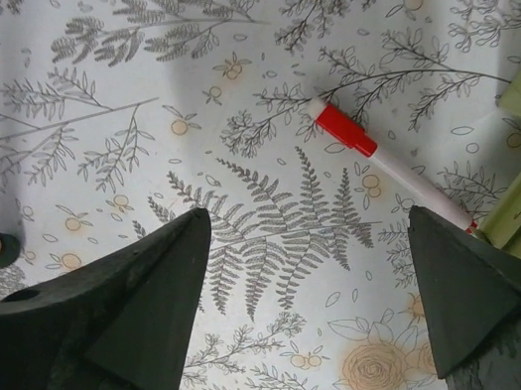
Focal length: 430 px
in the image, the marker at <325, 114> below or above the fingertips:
Above.
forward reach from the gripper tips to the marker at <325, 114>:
74 millimeters.
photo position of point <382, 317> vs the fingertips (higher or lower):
Lower.
